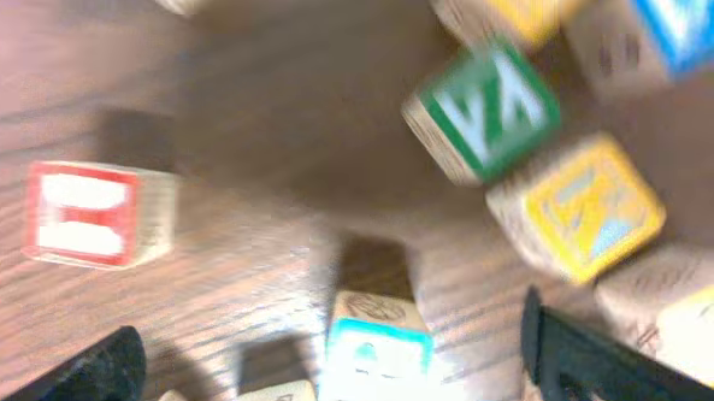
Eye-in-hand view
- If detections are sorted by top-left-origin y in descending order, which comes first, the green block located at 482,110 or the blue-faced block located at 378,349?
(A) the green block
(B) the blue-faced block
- B
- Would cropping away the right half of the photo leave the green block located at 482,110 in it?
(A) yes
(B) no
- B
